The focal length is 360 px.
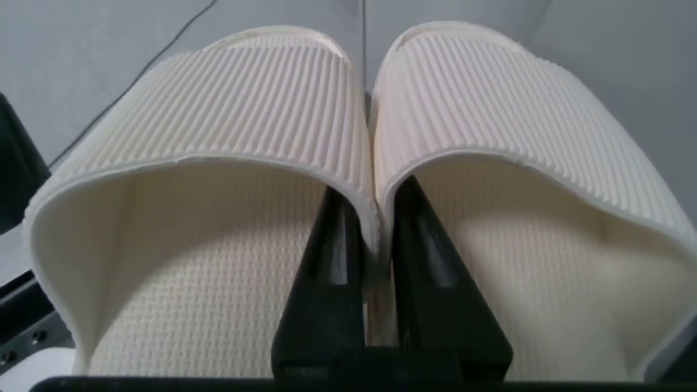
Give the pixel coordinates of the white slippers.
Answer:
(272, 120)

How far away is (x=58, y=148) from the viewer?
889 mm
